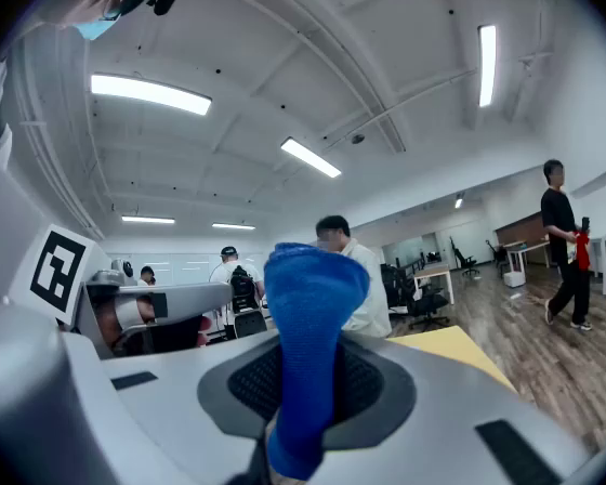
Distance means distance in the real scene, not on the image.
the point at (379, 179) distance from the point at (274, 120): 2.58 m.
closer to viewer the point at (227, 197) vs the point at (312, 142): The point at (312, 142).
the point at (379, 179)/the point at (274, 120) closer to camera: The point at (274, 120).
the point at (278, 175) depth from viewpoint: 4.05 m.
